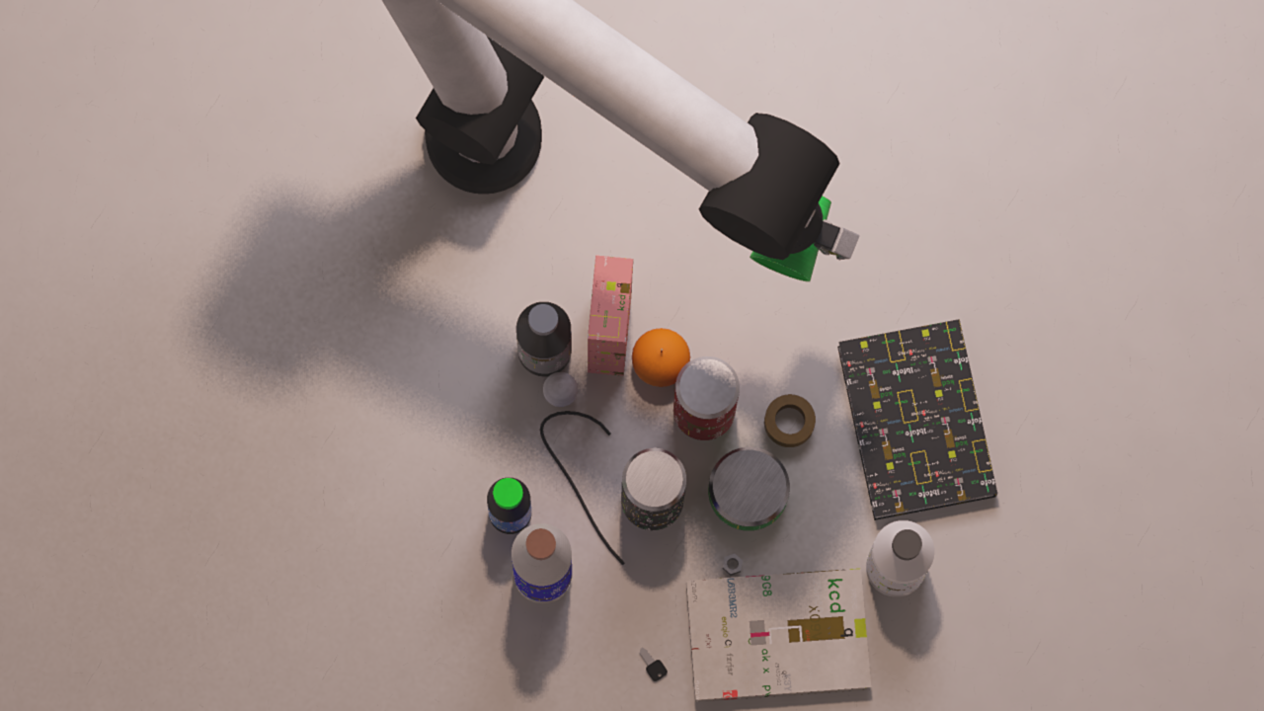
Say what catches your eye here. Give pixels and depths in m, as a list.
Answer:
- bottle [900, 558]: 3.767 m
- book [778, 635]: 3.864 m

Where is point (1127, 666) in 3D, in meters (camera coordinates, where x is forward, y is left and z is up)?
(3.882, -0.518, -0.325)

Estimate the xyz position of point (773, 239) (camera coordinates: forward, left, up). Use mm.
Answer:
(3443, -132, 108)

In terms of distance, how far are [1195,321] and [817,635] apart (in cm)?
53.4

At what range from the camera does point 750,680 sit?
3.853 m

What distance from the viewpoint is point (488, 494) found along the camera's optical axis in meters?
3.827

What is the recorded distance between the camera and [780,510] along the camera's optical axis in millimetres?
3881

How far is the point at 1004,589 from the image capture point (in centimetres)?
389.8

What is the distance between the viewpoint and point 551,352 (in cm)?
383.9

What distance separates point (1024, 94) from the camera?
158.16 inches

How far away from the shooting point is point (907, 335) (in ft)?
12.907

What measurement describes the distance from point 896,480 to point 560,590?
1.226 feet

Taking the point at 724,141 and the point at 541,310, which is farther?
the point at 541,310

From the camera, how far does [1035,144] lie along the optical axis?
4.005 meters

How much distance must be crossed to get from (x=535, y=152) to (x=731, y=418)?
1.183ft

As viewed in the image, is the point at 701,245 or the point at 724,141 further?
the point at 701,245

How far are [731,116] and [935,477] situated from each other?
1.988 ft
